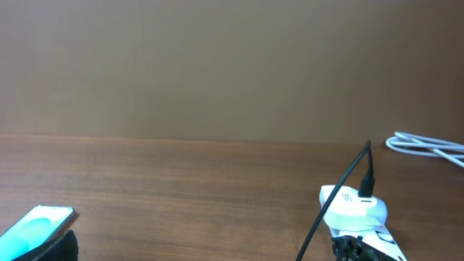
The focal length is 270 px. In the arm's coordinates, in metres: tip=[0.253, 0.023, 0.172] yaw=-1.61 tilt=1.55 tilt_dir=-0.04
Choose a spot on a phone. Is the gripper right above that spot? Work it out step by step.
Phone: at (46, 219)
Where the gripper would land: below the picture
Offset right in the picture ≈ -0.233 m
Offset up in the picture ≈ 0.230 m
Picture right, in the arm's axes = (cos(yaw), sin(yaw)) = (cos(-1.61), sin(-1.61)) = (-0.039, -0.999)
Picture up, in the arm's axes = (-sin(yaw), cos(yaw)) = (0.999, -0.039)
Move = offset right * picture right + offset up * picture up = -0.233 * (-0.039, -0.999) + 0.230 * (0.999, -0.039) = (0.239, 0.224) m
Target = tip + move = (0.253, 0.023) + (0.239, 0.224) = (0.492, 0.247) m
Length of the move = sqrt(0.239^2 + 0.224^2) = 0.328 m
Lined up (within 0.02 m)? 0.328 >= 0.02, so no
